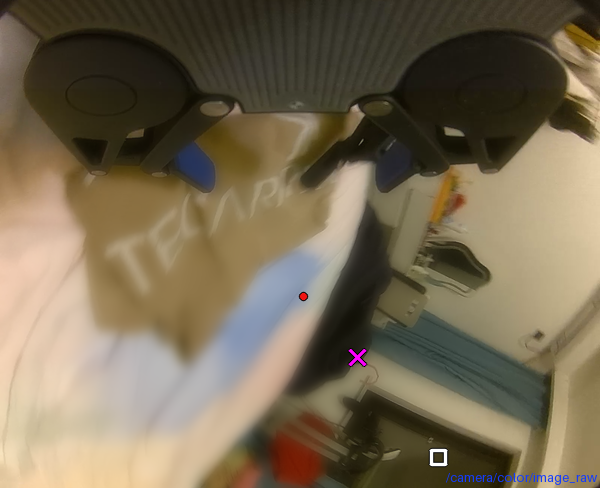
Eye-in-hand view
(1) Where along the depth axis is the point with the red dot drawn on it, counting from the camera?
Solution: ~54.8 cm
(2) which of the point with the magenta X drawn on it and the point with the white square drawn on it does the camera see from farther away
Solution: the point with the white square drawn on it
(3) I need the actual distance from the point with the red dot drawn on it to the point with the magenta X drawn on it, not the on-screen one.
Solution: ~24.7 cm
